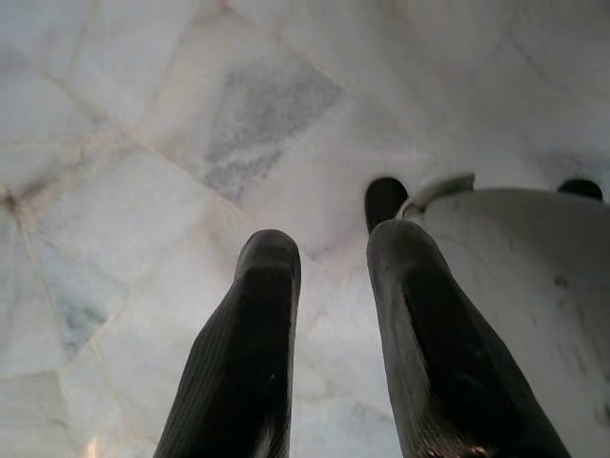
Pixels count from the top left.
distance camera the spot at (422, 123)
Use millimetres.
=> 600mm
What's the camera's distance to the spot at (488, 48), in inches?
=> 22.7in
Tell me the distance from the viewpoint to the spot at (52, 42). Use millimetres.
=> 637mm
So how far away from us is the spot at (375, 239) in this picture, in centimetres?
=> 9.9cm
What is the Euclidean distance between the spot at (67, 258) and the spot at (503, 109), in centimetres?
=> 77.7cm
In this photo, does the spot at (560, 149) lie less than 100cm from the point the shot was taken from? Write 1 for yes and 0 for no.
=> 1
